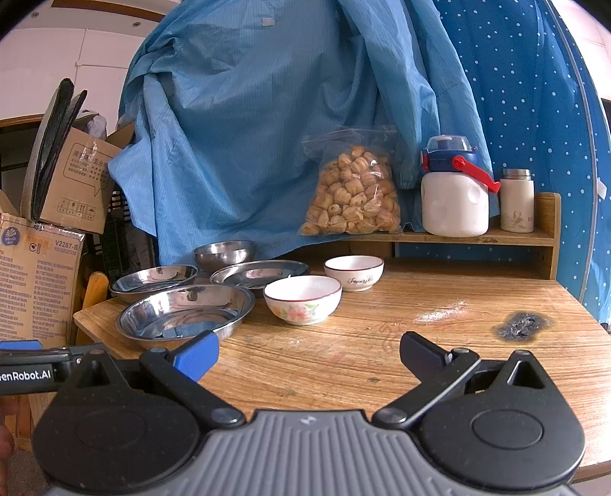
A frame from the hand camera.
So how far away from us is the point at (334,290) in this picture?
Around 32.9 cm.
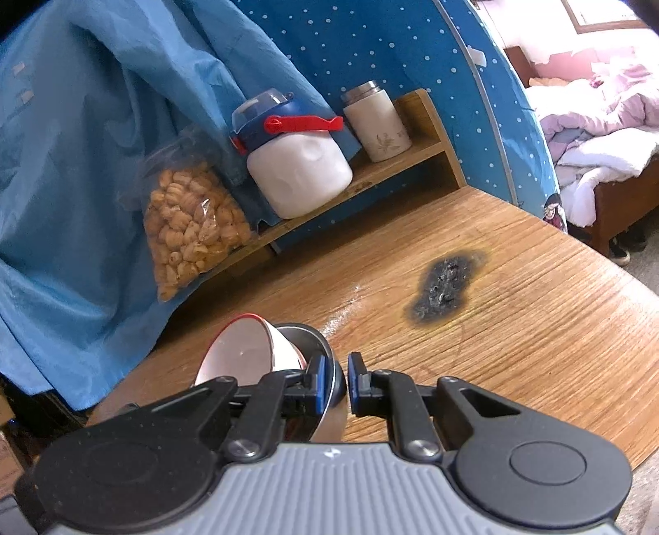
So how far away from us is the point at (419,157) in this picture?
Around 35.2 cm.
